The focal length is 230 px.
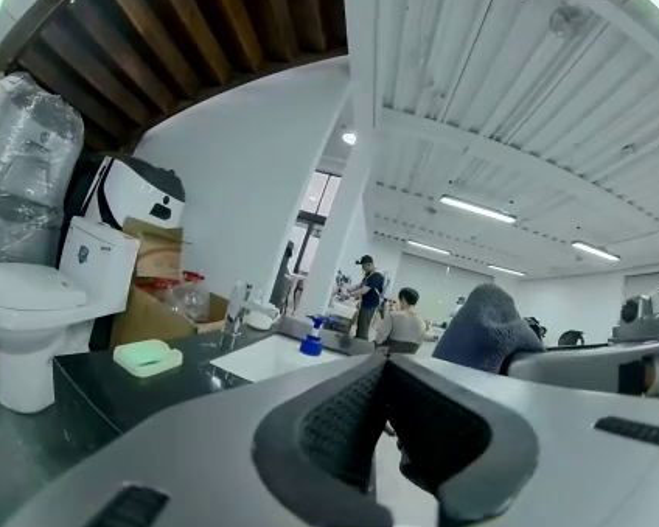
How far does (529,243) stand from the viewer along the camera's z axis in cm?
353.5

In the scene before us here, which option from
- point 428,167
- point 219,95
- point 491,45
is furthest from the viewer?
point 428,167

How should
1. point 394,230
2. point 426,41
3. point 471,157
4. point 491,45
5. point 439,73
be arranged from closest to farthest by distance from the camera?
point 491,45, point 426,41, point 439,73, point 471,157, point 394,230

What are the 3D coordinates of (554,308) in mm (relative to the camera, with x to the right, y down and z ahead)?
(4657, 1105, 3551)

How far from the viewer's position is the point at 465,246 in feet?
13.92

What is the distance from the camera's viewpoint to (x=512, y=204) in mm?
2828

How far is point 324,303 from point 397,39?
2361mm

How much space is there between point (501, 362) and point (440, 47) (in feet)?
6.92

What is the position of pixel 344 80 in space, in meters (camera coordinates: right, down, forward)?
(0.055, -1.477, 1.585)

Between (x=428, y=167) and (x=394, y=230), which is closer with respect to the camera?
(x=428, y=167)

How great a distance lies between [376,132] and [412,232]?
2.70 meters

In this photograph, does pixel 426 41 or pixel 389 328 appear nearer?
pixel 426 41

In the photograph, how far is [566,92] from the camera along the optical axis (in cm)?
93.7

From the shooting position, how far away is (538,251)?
3554mm

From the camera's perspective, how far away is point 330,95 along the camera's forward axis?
1577 mm

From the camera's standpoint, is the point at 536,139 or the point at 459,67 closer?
the point at 459,67

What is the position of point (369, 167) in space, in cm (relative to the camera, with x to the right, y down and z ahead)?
(40.4, -105.0, 239.2)

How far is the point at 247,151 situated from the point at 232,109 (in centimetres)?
45.5

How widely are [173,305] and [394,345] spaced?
76.42 inches

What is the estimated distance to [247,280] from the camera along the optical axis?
4.861ft

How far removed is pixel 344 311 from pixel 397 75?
261.7cm

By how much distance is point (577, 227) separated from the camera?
8.135ft

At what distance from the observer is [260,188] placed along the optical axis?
5.038ft
